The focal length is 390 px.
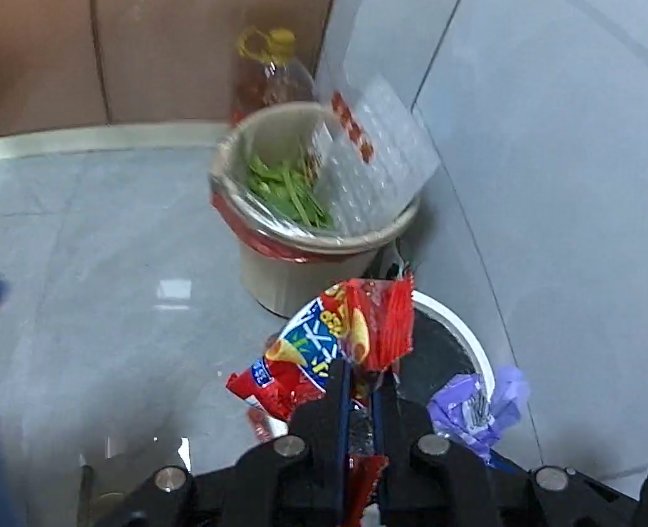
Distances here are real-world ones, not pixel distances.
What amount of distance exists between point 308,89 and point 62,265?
1.950ft

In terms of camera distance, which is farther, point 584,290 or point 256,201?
point 256,201

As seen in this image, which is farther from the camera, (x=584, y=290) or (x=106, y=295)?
(x=106, y=295)

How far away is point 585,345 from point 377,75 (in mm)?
454

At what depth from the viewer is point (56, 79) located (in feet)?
2.011

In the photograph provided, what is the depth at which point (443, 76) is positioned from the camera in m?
0.511

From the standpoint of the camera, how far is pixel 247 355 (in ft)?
2.087

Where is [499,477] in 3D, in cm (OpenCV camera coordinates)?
(3.6, 4.6, 6.7)

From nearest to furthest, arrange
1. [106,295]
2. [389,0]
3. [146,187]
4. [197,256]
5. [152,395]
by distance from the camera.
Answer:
[389,0] → [152,395] → [106,295] → [197,256] → [146,187]

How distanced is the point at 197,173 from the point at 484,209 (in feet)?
2.100

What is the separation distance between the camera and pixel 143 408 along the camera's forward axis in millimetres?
550

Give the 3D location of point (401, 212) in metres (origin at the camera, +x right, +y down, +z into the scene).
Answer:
(0.098, -0.065, 0.481)

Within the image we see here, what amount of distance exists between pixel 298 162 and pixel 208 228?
26.9 centimetres

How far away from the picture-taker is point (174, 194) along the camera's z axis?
2.588 feet

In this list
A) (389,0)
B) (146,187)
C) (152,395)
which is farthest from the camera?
(146,187)

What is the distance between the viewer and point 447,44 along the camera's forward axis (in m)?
0.491

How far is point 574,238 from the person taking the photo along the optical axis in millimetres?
291

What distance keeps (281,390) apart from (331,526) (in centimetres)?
9.0

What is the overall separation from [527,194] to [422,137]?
0.523 feet

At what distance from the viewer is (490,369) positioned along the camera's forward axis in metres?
0.399

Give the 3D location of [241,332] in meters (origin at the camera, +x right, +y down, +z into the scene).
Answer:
(-0.145, 0.119, 0.656)

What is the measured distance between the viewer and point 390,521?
66 millimetres

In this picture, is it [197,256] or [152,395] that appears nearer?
[152,395]
